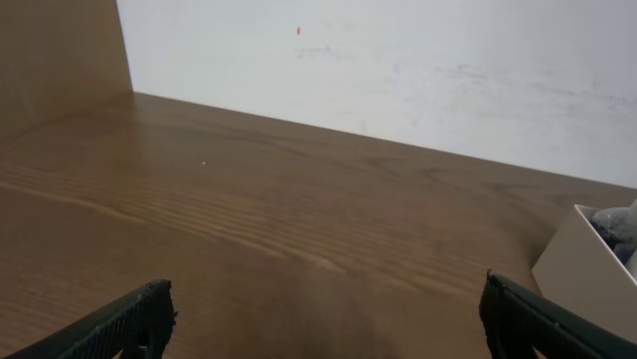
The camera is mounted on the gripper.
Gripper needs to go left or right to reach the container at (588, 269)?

Right.

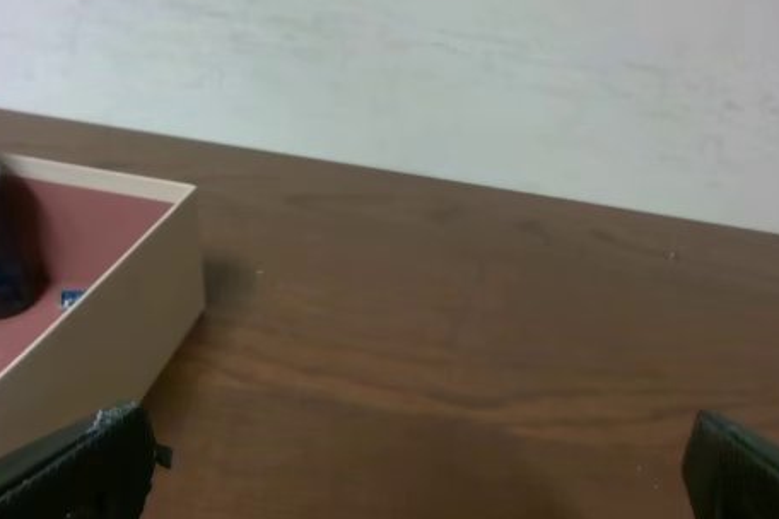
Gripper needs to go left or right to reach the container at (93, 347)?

Left.

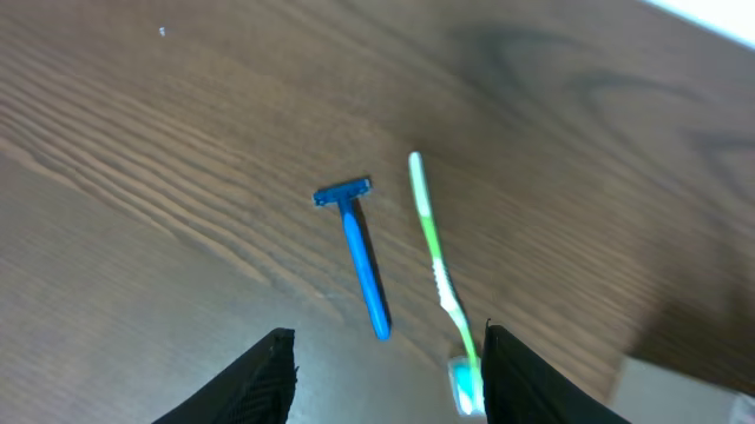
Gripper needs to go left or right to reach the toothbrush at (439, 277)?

Right.

